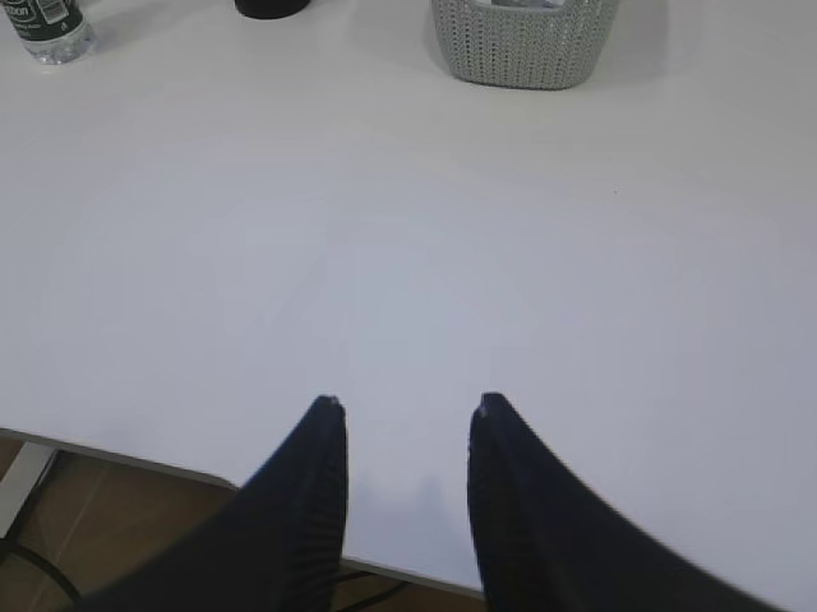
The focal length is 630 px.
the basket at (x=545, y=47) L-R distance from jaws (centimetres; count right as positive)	12
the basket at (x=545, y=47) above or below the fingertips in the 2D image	above
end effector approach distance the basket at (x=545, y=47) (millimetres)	410
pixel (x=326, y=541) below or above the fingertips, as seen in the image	below
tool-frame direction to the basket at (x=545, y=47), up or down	up
